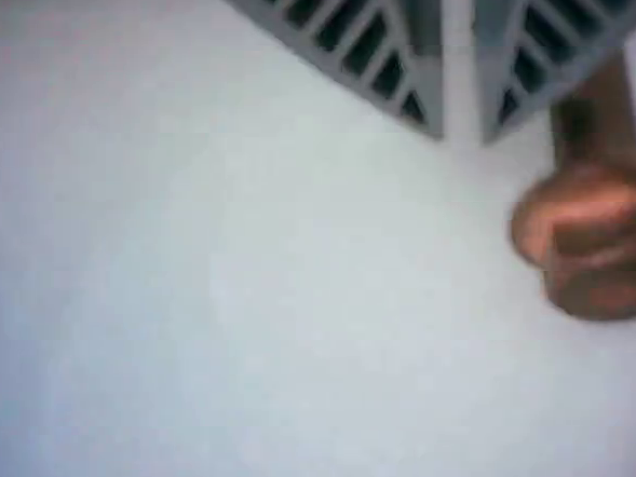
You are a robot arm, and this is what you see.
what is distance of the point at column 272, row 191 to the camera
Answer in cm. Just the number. 14.1
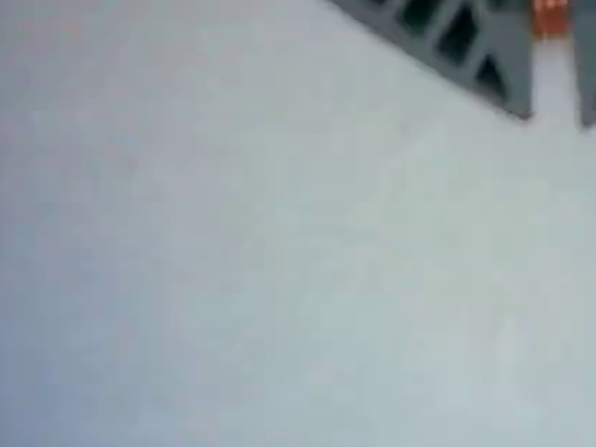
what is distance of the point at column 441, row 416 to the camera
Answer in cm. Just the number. 19.8
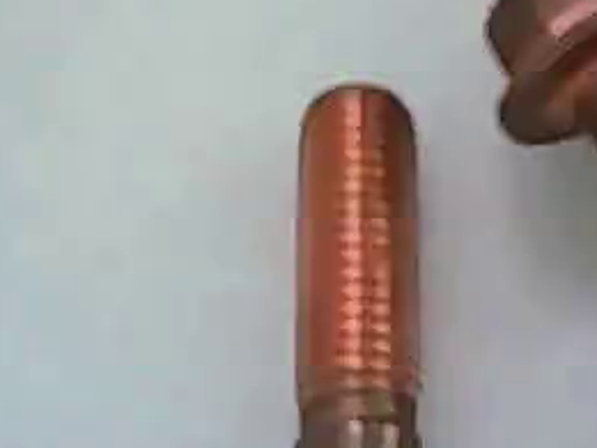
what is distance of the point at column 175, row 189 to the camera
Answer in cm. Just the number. 20.6
